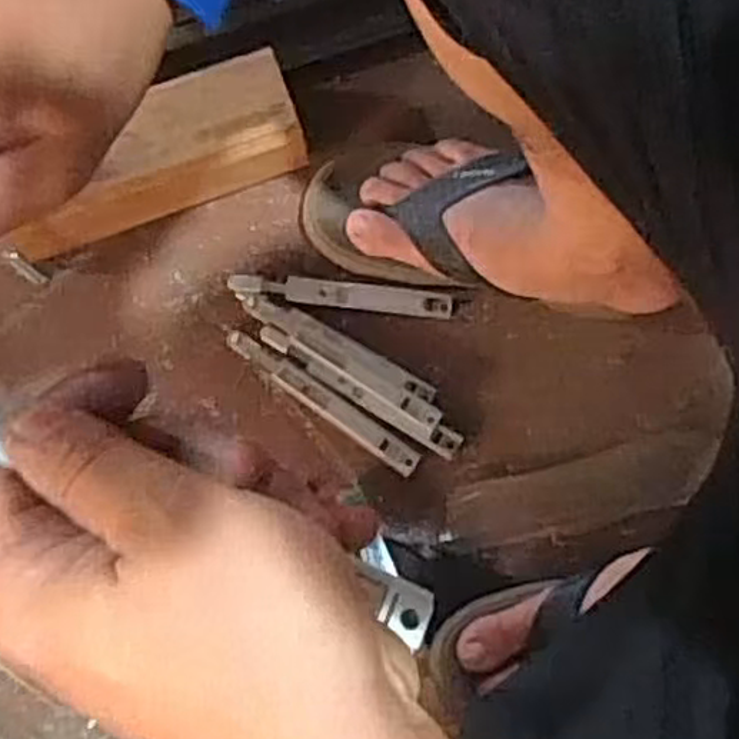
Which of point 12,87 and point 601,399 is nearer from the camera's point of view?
point 12,87

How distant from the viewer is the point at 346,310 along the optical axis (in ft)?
2.532

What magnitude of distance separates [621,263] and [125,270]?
39.5cm

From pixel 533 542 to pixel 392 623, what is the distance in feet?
1.628

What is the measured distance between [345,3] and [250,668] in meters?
0.678

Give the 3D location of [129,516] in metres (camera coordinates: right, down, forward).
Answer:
(-0.056, 0.034, 0.228)

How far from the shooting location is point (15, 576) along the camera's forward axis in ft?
0.781

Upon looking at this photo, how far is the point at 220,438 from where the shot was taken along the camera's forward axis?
761mm

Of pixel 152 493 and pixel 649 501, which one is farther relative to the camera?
pixel 649 501

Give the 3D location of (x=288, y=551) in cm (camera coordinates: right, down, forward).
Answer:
(-2.0, 4.3, 23.3)

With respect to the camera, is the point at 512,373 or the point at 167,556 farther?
the point at 512,373

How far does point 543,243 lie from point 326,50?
269 mm

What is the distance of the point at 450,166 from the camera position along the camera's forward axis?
754mm

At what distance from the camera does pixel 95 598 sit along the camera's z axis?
22.4 centimetres

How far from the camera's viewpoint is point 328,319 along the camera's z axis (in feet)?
2.523

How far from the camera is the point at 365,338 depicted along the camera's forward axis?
0.768 metres

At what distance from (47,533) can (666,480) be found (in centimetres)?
60.9

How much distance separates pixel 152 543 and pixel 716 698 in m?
0.249

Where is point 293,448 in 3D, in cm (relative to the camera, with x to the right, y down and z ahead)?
(-6.0, 6.1, 76.4)

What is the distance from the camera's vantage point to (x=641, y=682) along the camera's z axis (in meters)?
0.393

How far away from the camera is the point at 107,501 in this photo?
0.232 m
